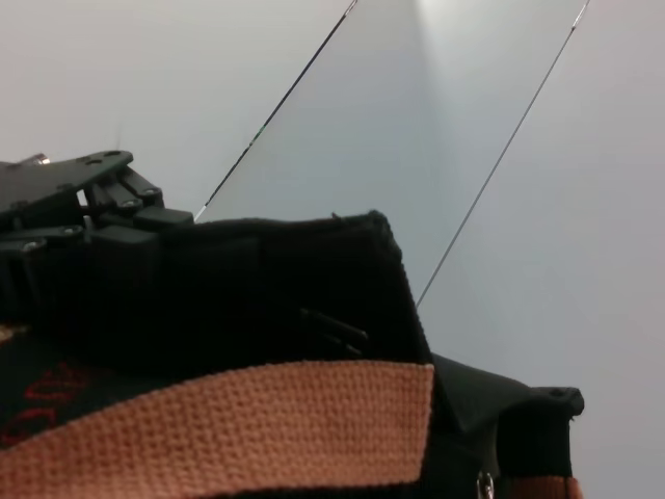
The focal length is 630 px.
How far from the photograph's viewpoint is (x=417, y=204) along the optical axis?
2.439ft

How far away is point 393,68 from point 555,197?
0.335 m

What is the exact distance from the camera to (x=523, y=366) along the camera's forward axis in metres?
0.591

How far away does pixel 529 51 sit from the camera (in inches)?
31.23

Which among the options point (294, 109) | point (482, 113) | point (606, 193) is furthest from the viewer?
point (294, 109)

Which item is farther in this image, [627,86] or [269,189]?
[269,189]

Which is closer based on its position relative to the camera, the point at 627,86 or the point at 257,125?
the point at 627,86

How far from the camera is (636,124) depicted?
0.673m

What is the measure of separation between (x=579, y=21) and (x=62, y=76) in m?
0.622

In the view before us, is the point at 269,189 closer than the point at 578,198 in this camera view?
No

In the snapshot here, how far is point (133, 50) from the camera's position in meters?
0.794

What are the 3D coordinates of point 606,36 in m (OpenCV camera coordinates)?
(0.315, -0.253, 0.752)

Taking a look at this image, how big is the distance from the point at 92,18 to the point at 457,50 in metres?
0.460

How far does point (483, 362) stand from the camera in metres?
0.608

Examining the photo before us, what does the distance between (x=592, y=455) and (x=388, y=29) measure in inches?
25.98

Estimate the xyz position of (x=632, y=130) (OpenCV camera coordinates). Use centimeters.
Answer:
(30.9, -12.7, 67.1)

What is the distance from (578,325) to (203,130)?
56.9cm

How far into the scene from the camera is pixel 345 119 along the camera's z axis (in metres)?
0.876

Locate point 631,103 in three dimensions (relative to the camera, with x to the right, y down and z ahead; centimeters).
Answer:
(31.6, -16.0, 68.9)

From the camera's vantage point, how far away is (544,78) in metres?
0.759

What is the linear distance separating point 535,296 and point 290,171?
393 mm

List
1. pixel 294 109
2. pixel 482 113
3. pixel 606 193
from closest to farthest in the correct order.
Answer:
pixel 606 193 < pixel 482 113 < pixel 294 109

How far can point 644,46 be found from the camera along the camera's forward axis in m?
0.722
